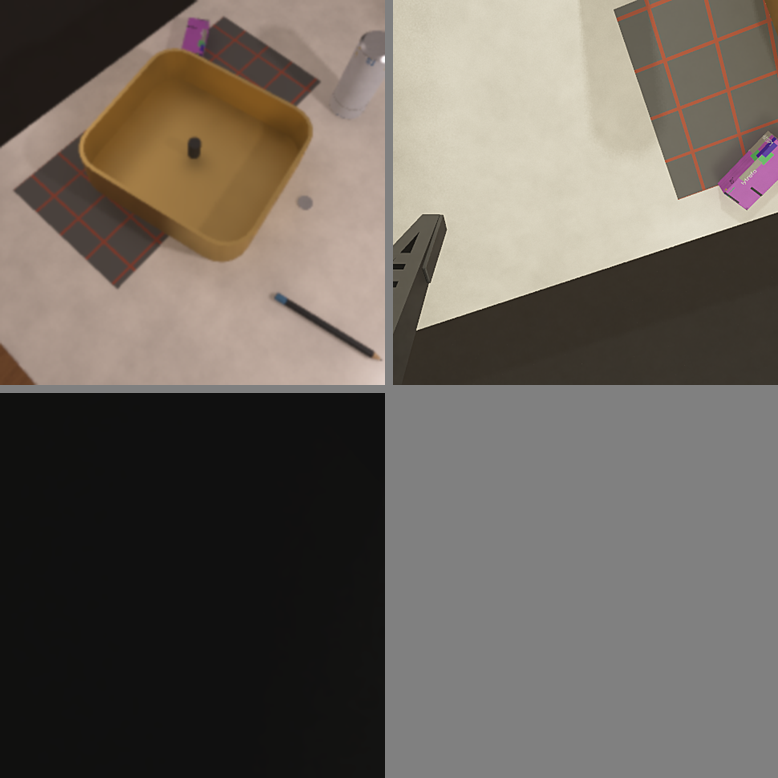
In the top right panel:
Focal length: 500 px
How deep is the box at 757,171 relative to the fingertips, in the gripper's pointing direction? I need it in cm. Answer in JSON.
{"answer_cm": 28.9}
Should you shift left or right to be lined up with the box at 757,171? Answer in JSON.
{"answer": "right"}
